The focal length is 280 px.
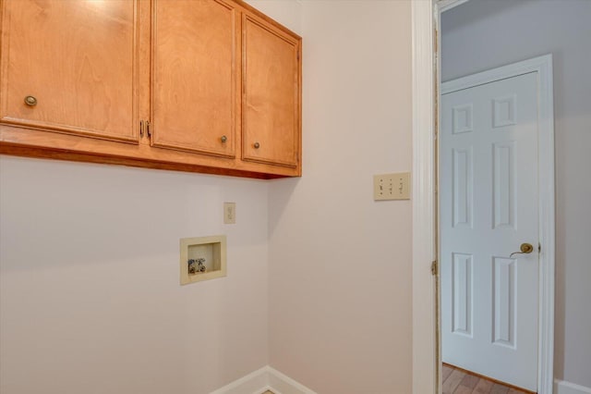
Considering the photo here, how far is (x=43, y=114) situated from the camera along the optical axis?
0.88 metres

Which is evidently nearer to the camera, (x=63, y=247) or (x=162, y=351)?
(x=63, y=247)

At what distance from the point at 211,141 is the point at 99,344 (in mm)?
1019

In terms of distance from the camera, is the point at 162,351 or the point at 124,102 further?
the point at 162,351

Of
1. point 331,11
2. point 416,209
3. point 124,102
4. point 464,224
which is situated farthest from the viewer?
point 464,224

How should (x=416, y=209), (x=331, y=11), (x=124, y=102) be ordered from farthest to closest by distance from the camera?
(x=331, y=11)
(x=416, y=209)
(x=124, y=102)

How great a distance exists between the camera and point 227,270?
5.51 ft

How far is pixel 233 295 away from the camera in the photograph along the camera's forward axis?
1706 mm

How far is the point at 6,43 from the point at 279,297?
168cm

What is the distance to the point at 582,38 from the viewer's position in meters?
1.71

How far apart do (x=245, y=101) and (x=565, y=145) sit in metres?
1.99

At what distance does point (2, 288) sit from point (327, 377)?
60.3 inches

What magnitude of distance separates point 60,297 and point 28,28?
3.18 feet

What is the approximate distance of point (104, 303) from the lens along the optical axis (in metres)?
1.23

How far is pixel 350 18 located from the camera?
150cm

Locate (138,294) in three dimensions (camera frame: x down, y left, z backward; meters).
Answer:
(0.47, 0.75, -1.33)

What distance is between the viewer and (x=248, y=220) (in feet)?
5.89

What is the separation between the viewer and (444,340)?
2.20 m

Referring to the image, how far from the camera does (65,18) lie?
36.2 inches

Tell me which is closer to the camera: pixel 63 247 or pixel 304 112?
pixel 63 247

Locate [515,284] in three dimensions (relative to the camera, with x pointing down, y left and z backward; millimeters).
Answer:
(596, -1504, -1896)

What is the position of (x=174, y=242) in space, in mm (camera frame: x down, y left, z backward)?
(240, 637, -1455)

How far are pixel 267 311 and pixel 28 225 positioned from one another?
1.35m
